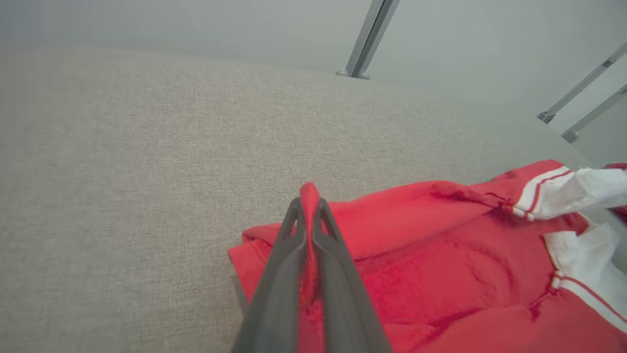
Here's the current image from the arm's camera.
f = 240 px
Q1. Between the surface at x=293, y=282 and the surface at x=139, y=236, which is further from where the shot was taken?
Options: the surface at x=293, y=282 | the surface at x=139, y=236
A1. the surface at x=139, y=236

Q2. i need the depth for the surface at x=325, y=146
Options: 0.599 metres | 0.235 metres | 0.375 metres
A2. 0.235 metres

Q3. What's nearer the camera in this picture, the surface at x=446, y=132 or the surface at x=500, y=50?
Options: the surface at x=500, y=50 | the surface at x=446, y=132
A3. the surface at x=446, y=132

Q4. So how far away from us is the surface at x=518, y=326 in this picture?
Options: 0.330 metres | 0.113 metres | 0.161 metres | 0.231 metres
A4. 0.161 metres

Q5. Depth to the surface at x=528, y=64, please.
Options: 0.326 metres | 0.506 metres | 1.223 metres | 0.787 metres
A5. 0.787 metres

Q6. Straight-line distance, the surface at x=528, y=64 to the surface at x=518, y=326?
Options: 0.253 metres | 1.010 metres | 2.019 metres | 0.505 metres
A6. 1.010 metres

